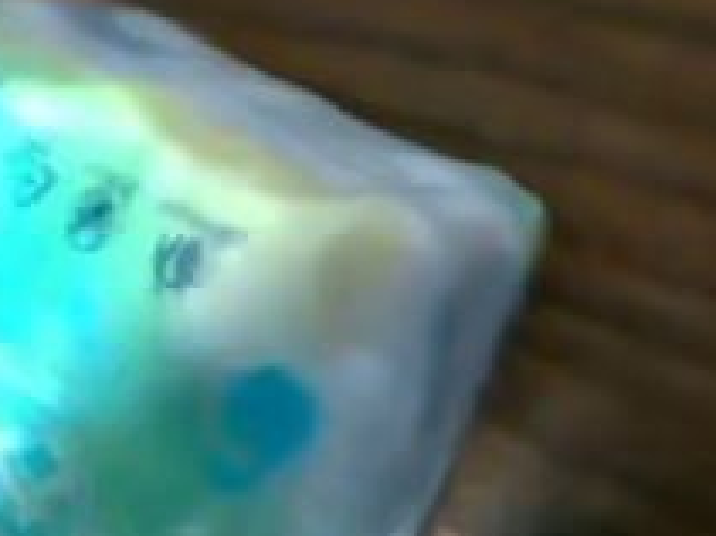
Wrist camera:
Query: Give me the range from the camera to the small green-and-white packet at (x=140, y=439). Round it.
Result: Approximately 8 cm
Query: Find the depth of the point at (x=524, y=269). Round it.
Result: Approximately 9 cm
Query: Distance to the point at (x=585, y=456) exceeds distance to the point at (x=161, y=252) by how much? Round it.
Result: Approximately 2 cm
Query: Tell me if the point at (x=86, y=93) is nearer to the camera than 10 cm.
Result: Yes
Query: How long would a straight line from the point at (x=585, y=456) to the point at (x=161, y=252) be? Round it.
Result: Approximately 4 cm
